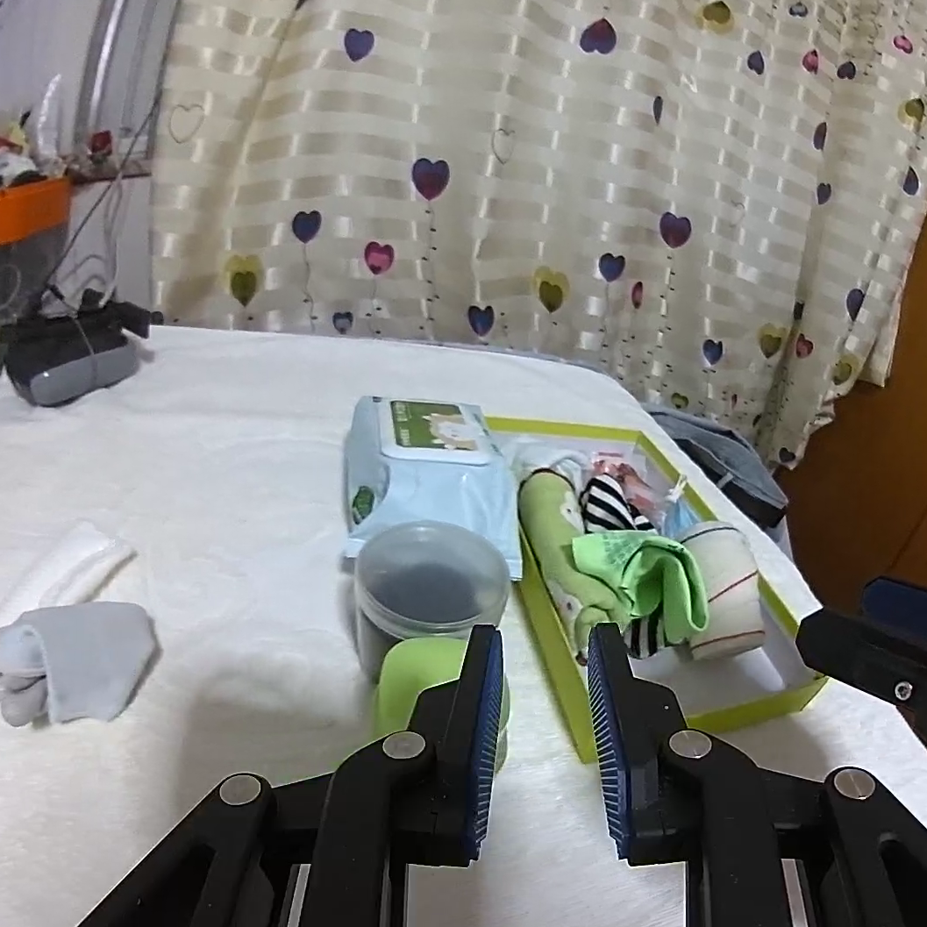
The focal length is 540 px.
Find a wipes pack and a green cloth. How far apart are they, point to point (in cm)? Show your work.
Wipes pack: pixel (418, 460), depth ≈ 28.5 cm
Green cloth: pixel (652, 571), depth ≈ 27.4 cm
Difference across the image ≈ 13.7 cm
Depth difference = 28.5 - 27.4 = 1.1 cm
Total distance = √(difference across the image² + depth difference²) = √(13.7² + 1.1²) = 13.7 cm
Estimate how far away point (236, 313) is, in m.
0.628
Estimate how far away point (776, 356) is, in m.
1.006
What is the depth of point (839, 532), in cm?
103.5
